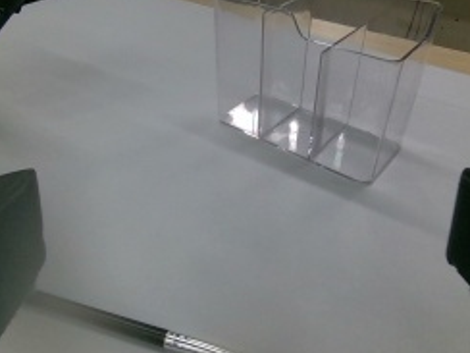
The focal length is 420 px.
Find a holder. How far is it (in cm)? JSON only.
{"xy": [330, 53], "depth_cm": 23.3}
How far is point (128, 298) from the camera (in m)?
0.207
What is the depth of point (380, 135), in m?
0.239
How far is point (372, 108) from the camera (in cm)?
23.2
